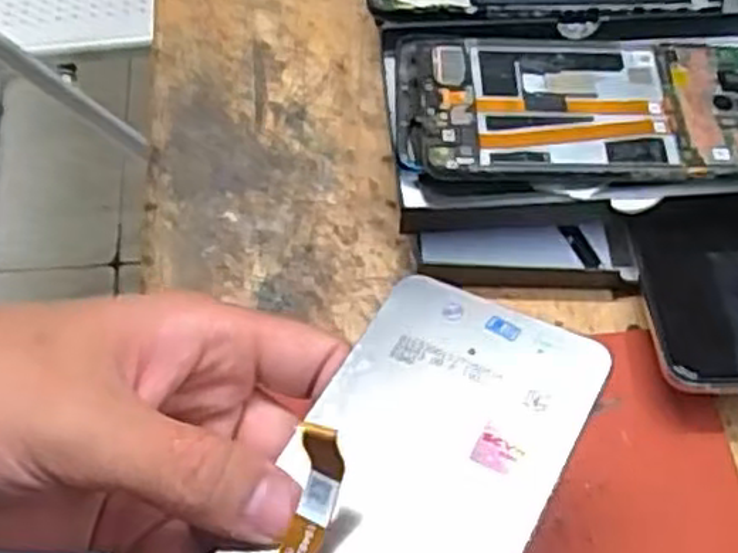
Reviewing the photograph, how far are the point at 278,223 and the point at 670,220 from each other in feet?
0.520

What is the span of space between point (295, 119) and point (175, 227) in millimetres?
74

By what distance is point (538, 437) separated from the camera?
0.832ft

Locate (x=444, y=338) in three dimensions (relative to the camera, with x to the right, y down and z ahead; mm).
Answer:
(23, 18, 276)

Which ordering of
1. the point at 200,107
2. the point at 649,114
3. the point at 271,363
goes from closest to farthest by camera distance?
the point at 271,363 → the point at 649,114 → the point at 200,107

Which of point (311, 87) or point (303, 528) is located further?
point (311, 87)

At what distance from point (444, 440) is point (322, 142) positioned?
0.622 ft

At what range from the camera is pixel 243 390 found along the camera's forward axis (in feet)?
0.910

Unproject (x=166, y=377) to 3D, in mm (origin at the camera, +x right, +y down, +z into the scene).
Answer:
(-56, 28, 261)

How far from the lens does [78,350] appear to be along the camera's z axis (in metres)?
0.248

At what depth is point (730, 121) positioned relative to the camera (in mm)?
369

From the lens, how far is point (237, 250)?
378 mm

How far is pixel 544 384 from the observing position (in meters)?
0.262

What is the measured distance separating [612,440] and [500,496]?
0.103 metres

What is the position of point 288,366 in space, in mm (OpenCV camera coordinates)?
(-24, 27, 281)

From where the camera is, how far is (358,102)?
42.2 centimetres

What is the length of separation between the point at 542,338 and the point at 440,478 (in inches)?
2.08

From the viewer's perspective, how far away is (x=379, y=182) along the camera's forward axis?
39.8cm

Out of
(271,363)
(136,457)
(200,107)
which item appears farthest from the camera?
(200,107)

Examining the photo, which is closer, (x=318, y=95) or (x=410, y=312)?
(x=410, y=312)

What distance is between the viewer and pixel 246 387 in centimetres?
27.7
